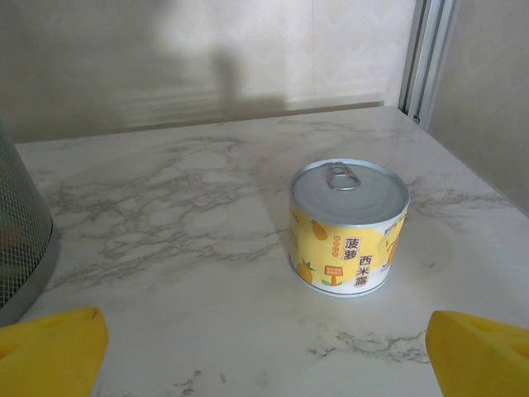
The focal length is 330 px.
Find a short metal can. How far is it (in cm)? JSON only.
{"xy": [349, 227], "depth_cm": 17.9}
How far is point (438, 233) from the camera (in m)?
0.26
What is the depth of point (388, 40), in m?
0.45
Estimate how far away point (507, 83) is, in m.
0.35
